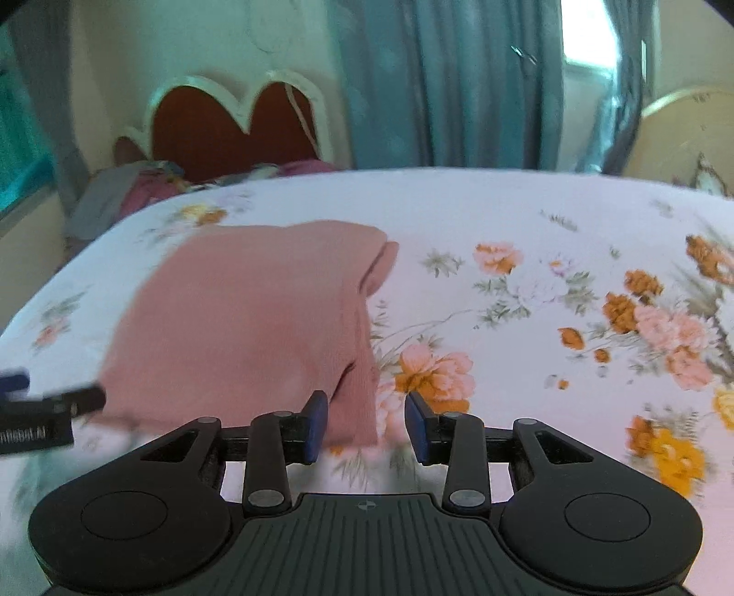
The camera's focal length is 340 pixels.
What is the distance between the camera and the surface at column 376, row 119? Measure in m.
1.162 m

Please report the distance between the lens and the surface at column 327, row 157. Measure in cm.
135.6 cm

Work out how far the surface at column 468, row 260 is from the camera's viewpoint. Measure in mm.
321 mm

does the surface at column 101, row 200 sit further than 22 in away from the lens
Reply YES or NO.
YES

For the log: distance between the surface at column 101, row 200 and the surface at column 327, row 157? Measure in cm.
110.8 cm

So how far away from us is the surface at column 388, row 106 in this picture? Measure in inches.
43.8 in

